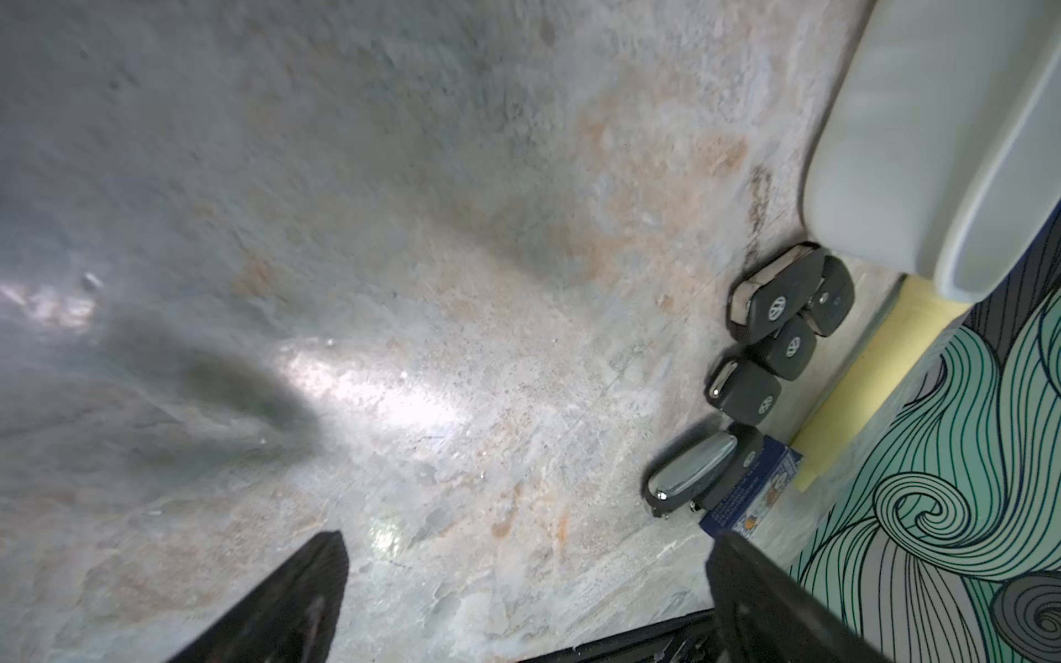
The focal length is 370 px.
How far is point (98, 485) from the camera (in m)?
0.085
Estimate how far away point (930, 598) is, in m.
0.556
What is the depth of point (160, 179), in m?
0.072
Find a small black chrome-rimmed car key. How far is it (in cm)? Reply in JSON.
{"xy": [768, 298], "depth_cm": 18.4}
